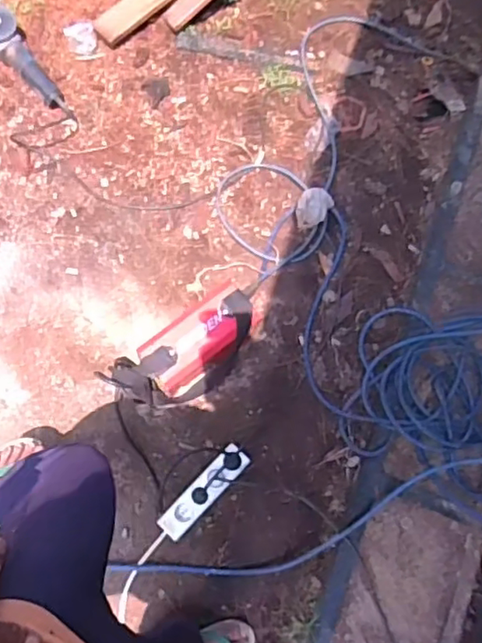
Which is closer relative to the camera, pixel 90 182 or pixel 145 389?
pixel 145 389

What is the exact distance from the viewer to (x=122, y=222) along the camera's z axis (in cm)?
145.9

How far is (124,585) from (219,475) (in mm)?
305

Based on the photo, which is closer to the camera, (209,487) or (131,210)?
(209,487)

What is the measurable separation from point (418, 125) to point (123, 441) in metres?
1.103

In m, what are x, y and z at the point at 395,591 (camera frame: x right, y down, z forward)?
(0.323, 0.569, 1.262)

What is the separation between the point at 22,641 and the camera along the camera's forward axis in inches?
18.46

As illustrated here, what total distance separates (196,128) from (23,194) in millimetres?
466

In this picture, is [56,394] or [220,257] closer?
[56,394]

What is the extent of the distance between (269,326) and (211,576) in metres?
0.577

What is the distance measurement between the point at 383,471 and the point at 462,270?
524 mm

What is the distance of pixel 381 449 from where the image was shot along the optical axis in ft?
4.369

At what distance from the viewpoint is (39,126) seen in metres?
1.483

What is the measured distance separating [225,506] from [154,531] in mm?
165

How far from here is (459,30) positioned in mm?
1709

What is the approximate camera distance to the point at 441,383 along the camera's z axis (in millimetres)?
1373

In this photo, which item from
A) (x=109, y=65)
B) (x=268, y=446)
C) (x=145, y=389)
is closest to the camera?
(x=145, y=389)

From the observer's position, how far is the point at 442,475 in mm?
1329

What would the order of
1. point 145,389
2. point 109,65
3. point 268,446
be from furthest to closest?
point 109,65 > point 268,446 > point 145,389

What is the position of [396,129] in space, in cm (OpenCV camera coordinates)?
(40.4, -49.9, 161.3)

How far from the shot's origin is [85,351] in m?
1.369

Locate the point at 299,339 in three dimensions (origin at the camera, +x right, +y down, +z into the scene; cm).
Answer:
(13.9, 4.4, 144.6)

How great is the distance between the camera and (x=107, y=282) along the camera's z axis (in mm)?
1413
